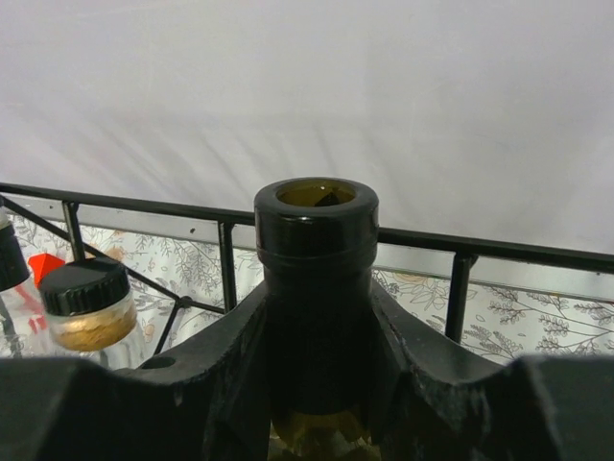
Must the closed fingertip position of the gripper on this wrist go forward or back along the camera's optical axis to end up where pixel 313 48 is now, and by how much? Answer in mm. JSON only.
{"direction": "forward", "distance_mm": 34}

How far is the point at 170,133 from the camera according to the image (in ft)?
0.95

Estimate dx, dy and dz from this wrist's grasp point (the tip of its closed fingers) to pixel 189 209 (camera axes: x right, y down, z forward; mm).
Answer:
(-49, -28, 9)

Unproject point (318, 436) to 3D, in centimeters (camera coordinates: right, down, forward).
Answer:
(0.3, 5.9, 11.8)

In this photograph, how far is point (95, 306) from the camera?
0.478ft

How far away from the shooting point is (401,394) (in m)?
0.08

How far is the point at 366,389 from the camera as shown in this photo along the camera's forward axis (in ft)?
0.38

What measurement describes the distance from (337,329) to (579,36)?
133mm

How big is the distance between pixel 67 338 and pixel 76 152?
0.27 meters

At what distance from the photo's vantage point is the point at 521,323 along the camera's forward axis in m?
0.29

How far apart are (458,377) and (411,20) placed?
0.14 meters

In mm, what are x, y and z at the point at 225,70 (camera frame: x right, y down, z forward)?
(-41, -81, 213)

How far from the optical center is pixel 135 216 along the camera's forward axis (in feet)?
1.56

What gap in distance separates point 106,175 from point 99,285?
28.7 centimetres

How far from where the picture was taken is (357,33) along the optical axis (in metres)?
0.17

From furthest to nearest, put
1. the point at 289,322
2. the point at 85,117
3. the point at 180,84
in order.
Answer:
1. the point at 85,117
2. the point at 180,84
3. the point at 289,322

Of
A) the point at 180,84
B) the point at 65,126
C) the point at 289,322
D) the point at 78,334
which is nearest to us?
the point at 289,322

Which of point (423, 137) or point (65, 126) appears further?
point (65, 126)

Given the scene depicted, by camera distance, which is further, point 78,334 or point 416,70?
point 416,70

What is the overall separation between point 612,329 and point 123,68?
348 millimetres

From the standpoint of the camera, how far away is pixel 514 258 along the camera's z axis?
0.372 feet

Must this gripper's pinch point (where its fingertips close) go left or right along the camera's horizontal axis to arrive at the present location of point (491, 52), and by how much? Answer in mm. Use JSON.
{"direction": "right", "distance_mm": 67}

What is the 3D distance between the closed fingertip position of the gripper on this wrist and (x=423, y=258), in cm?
20.8

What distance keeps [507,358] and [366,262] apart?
23.3 centimetres

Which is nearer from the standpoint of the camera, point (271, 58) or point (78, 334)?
point (78, 334)

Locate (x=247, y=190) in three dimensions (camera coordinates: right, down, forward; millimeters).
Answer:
(-48, -32, 337)

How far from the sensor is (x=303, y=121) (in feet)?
0.77
